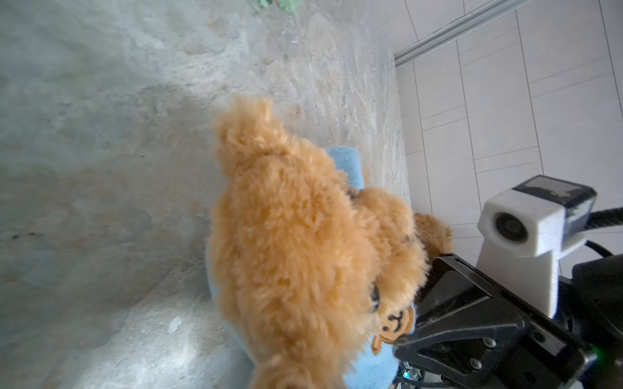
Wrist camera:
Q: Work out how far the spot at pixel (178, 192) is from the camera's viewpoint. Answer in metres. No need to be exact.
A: 0.15 metres
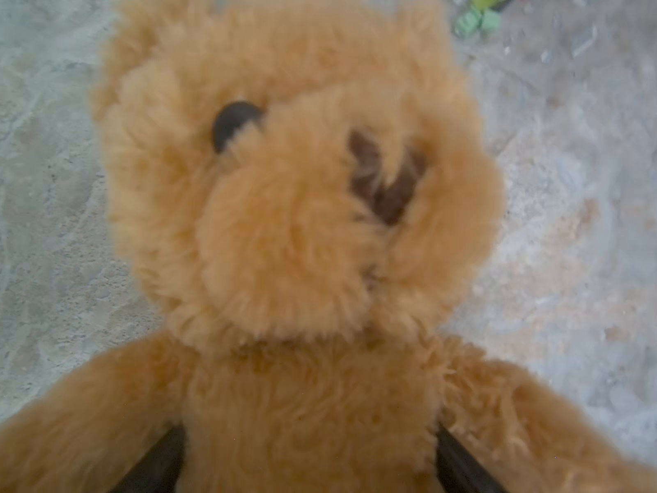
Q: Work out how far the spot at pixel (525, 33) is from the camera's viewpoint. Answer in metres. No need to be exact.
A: 0.17 metres
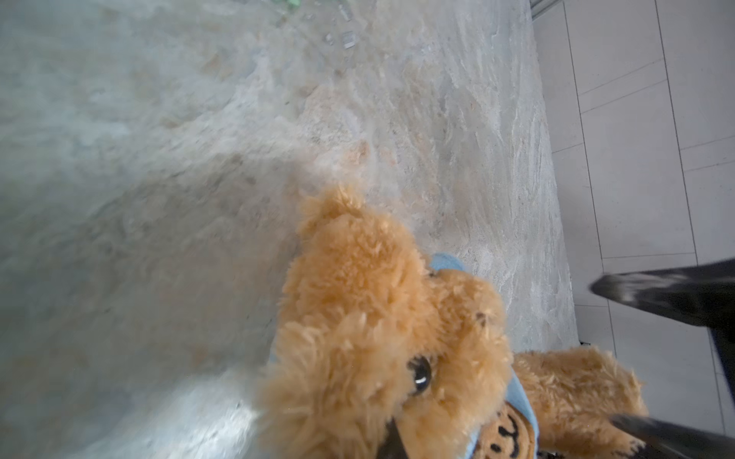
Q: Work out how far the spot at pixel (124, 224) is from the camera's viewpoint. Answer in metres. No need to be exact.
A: 0.12 metres
